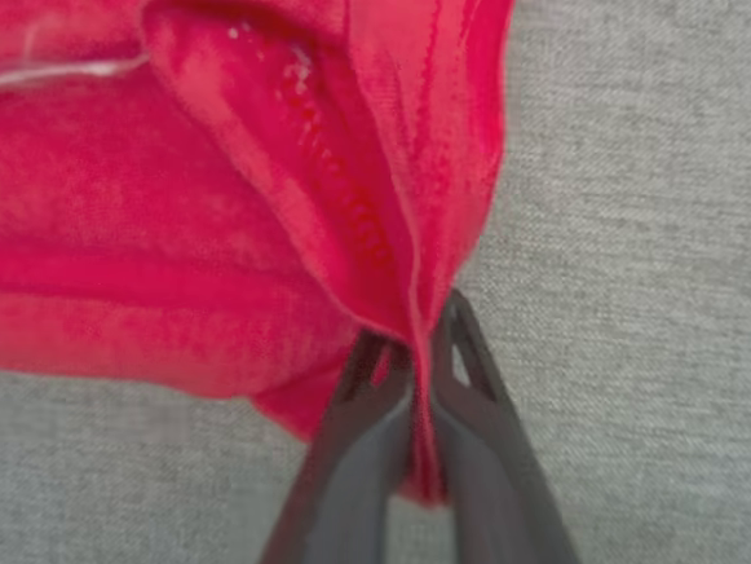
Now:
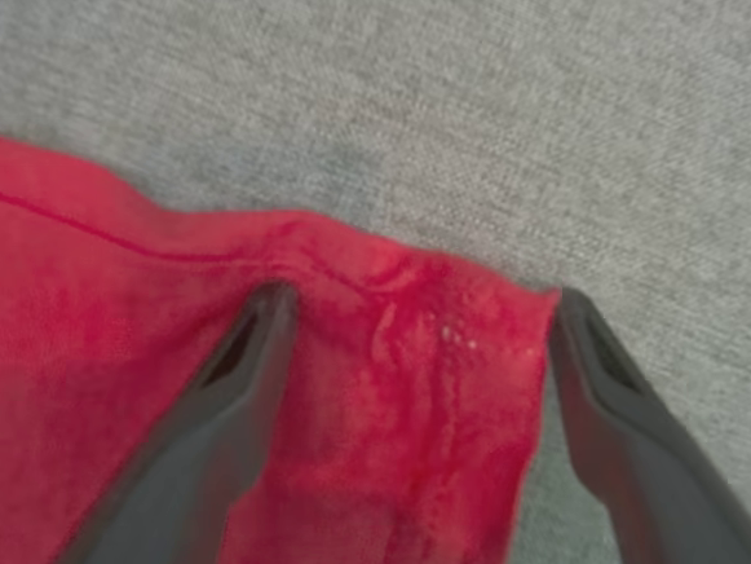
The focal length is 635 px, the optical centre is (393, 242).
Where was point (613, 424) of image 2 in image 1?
on the gripper
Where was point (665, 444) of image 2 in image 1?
on the gripper
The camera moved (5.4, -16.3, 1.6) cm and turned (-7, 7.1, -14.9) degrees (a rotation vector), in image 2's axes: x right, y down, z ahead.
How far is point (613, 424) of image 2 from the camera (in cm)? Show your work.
In image 1: it moves with the camera, so can't triangulate
Depth by eye ≈ 7.7 cm
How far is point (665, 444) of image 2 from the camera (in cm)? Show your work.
In image 1: it moves with the camera, so can't triangulate
Depth by eye ≈ 7.3 cm
